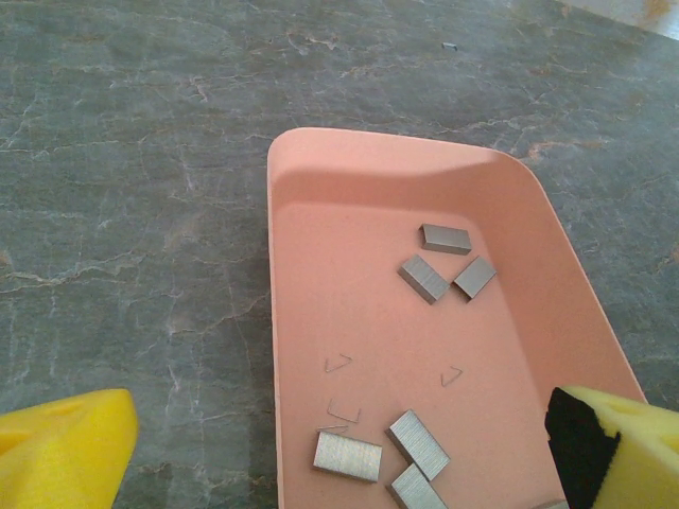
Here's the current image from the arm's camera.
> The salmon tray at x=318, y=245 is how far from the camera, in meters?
The salmon tray at x=318, y=245 sits about 0.200 m away.
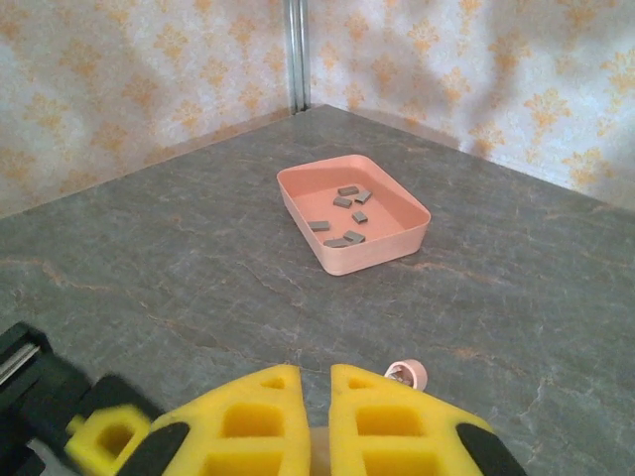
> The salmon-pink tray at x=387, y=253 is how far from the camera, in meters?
The salmon-pink tray at x=387, y=253 sits about 0.415 m away.
